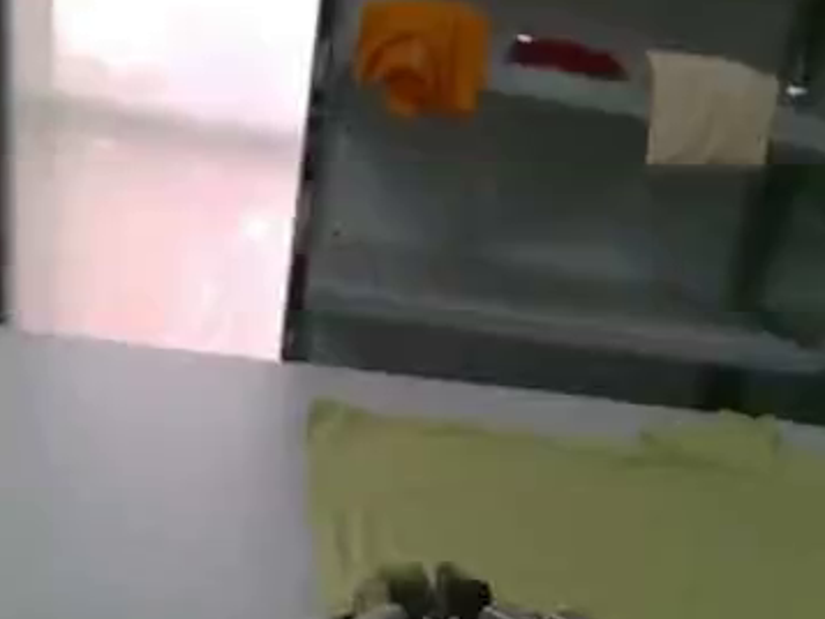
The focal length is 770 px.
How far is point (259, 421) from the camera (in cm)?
54.3
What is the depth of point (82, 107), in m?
1.614
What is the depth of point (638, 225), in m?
1.559
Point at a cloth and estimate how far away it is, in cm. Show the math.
Position in the image: (424, 35)
Opposite edges: (357, 56), (486, 56)
Span in the image = 486 − 357 = 129 px
Actual span ≈ 18.5 cm
Distance from the camera = focal length × actual span / span in the image = 770 × 18.5 / 129 = 110.4 cm
